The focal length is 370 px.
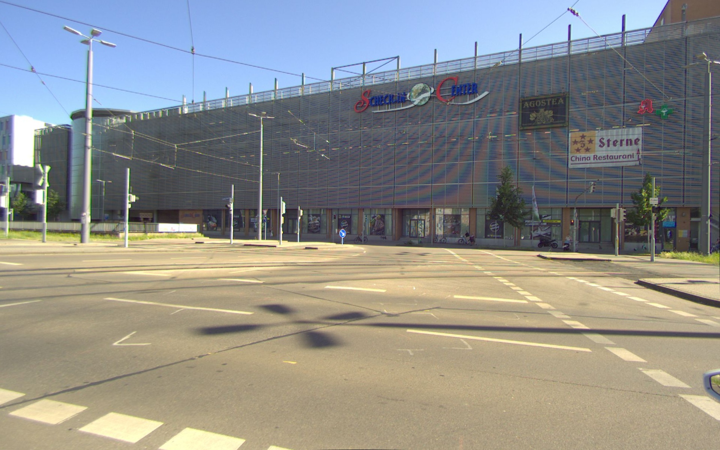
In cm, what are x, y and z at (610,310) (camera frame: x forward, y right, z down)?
(684, 460, 148)

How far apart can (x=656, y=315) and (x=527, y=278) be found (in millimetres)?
4124

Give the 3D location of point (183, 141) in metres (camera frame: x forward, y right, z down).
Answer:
(70.77, -34.32, -15.92)

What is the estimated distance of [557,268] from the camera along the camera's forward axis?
13602mm

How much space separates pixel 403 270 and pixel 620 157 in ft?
135

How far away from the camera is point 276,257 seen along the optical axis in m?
15.8

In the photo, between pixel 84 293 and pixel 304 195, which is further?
pixel 304 195

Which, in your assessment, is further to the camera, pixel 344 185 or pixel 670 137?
pixel 344 185

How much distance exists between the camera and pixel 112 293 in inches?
269

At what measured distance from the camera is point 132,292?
7.07 meters

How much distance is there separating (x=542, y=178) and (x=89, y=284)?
151 feet

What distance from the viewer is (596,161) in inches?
1656

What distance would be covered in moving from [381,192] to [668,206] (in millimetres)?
33214

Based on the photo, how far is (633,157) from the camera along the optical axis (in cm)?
4063

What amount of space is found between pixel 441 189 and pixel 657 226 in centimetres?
2392

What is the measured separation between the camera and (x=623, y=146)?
41.0 meters

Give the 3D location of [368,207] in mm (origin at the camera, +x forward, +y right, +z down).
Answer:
(54084, 899, -2908)

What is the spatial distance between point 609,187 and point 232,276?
148 feet

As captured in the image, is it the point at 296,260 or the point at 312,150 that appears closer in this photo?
the point at 296,260

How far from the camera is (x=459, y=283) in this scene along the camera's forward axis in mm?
9306

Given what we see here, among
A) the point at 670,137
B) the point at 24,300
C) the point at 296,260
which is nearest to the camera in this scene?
the point at 24,300

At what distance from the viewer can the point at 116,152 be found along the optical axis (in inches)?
3127

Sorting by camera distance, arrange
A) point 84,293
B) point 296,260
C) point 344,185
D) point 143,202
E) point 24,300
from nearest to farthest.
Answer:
1. point 24,300
2. point 84,293
3. point 296,260
4. point 344,185
5. point 143,202
